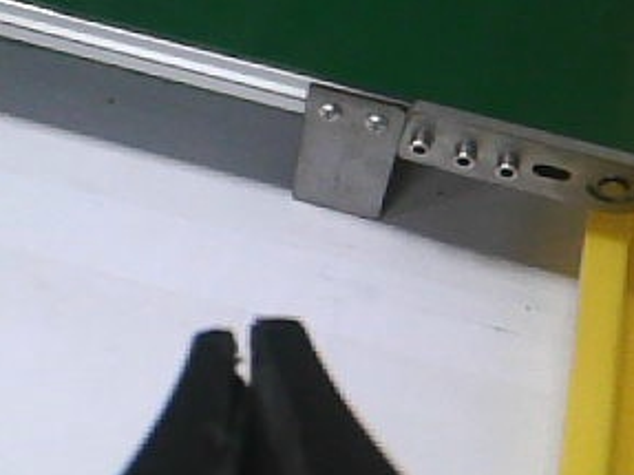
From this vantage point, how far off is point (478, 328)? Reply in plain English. Around 0.390 metres.
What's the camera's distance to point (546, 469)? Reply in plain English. It's about 0.368 metres away.
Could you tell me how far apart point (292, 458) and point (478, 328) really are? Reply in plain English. Roughly 0.309 metres in a straight line.
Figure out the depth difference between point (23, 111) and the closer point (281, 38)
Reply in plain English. By about 0.061 metres.
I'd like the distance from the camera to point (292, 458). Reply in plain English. 0.087 metres, roughly.
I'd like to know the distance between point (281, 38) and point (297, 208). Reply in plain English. They're about 0.075 metres apart.
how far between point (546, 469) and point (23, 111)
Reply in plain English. About 0.229 metres apart.
